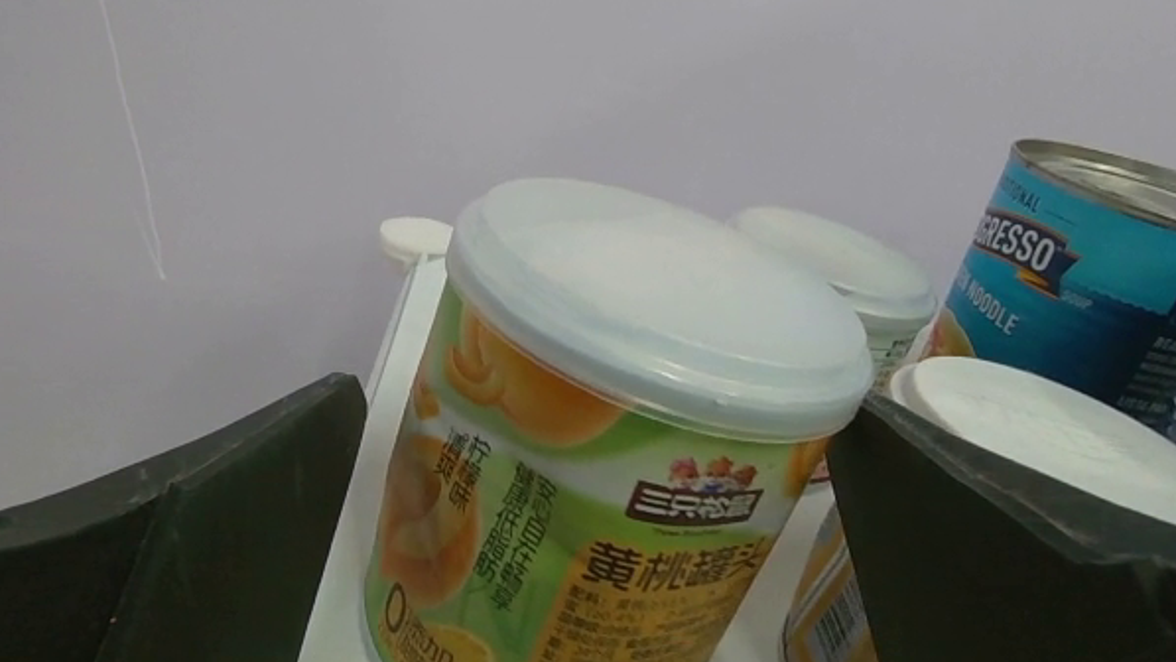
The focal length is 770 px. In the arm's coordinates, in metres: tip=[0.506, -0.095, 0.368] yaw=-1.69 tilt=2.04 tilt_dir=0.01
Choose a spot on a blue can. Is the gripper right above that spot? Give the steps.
Blue can: at (1092, 284)
Going straight down, the gripper lands at: (584, 400)
Gap right in the image: about 0.137 m
Gap up in the image: about 0.067 m
Image right, in the arm's axes = (cos(yaw), sin(yaw)) = (cos(-1.69), sin(-1.69)) = (-0.119, -0.993)
Image up, in the arm's axes = (-sin(yaw), cos(yaw)) = (0.993, -0.119)
Move = gap right * image right + gap up * image up = 0.137 * (-0.119, -0.993) + 0.067 * (0.993, -0.119) = (0.050, -0.144) m
New position = tip + move = (0.506, -0.095) + (0.050, -0.144) = (0.556, -0.239) m
Length of the move = sqrt(0.050^2 + (-0.144)^2) = 0.152 m
Lined up (within 0.02 m)? 0.152 >= 0.02, so no
